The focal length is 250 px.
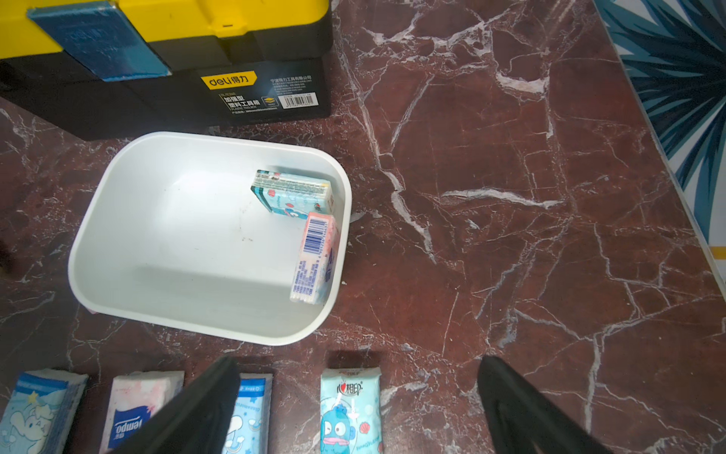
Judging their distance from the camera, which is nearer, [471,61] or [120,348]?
[120,348]

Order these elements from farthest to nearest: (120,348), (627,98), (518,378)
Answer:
(627,98) → (120,348) → (518,378)

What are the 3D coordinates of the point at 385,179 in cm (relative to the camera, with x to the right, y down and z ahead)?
(3.4, -4.8, 30.2)

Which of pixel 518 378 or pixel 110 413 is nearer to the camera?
pixel 518 378

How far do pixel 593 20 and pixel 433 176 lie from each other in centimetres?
31.6

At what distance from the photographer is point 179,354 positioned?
0.862 ft

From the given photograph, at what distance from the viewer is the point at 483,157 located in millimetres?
303

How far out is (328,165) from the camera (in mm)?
242

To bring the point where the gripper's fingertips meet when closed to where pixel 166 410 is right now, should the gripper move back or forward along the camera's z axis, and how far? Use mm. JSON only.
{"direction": "back", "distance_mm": 27}

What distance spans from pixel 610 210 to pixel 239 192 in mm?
418

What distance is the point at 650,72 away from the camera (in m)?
0.351

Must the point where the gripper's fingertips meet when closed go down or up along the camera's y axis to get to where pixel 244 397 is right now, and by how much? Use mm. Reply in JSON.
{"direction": "down", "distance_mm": 93}

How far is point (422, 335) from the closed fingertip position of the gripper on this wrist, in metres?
0.181

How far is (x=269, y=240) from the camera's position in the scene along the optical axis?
0.285 metres

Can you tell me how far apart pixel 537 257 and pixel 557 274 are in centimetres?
2.5

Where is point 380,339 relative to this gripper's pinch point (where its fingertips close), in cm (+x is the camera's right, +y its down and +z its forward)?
(2.4, 5.8, 16.1)

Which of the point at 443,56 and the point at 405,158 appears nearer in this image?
the point at 405,158

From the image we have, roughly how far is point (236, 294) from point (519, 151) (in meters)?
0.356

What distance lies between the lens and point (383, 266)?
0.276 m

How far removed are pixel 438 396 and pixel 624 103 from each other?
389mm

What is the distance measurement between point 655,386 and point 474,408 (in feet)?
0.546

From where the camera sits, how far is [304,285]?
0.719 feet

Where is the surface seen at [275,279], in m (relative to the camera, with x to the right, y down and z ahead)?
(-0.087, 0.056, 0.273)

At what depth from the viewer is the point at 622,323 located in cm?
24.9

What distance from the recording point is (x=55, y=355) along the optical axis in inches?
10.59

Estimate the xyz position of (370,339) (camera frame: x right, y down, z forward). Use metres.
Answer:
(0.014, 0.109, 0.257)

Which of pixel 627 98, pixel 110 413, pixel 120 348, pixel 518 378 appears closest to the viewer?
pixel 518 378
